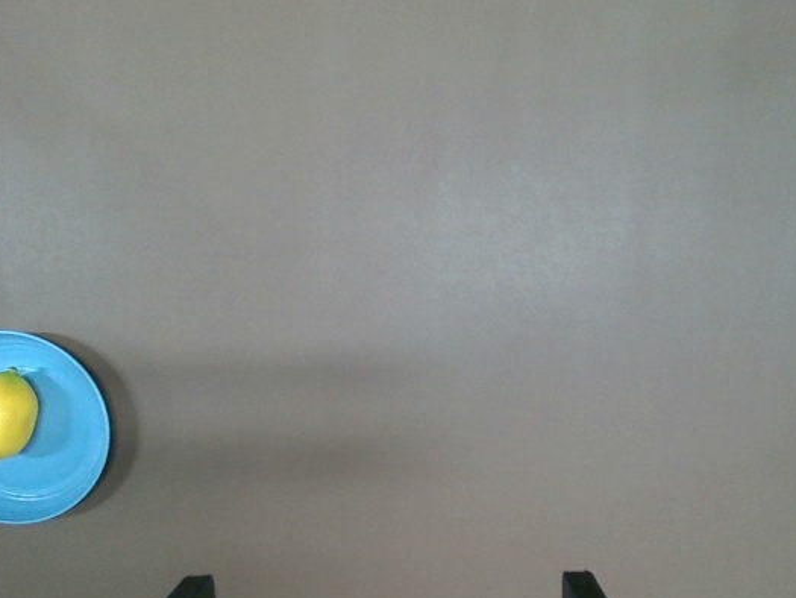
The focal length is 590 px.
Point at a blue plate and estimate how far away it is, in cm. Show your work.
Location: (29, 486)
Opposite edges: (25, 334), (25, 522)
Apparent size = 522 - 334 = 188 px
Real size ≈ 19.3 cm
Depth = focal length * real size / apparent size = 590 * 19.3 / 188 = 60.6 cm
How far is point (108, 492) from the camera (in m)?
0.616
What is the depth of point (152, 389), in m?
0.604
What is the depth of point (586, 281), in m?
0.598
